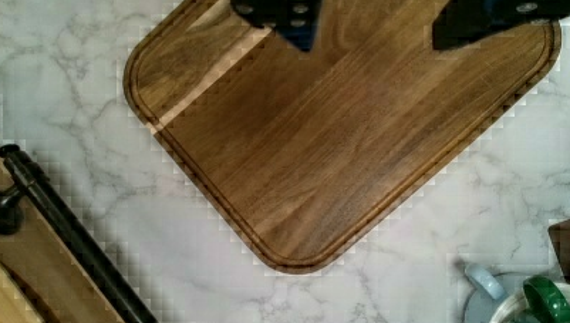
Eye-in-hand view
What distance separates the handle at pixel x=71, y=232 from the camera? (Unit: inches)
15.4 in
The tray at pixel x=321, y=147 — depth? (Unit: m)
0.452 m
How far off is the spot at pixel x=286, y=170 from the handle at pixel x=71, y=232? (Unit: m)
0.207 m
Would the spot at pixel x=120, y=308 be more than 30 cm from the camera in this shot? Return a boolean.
true
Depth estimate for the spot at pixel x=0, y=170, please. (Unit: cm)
43.8 cm
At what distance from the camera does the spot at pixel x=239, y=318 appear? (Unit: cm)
46.1 cm
